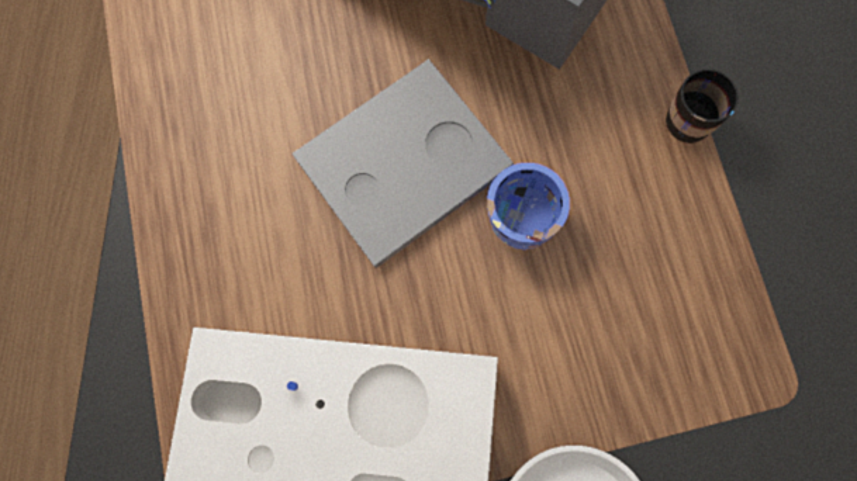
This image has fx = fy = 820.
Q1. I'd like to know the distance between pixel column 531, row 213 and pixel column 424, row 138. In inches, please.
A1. 3.7

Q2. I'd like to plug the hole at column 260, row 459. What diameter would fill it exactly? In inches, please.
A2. 0.7

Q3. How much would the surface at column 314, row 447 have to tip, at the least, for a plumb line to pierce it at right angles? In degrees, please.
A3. 0

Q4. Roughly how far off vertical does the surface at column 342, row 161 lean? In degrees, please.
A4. 90

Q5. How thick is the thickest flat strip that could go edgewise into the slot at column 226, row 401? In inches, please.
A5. 1.0

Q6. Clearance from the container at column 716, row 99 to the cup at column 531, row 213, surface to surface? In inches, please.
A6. 3.8

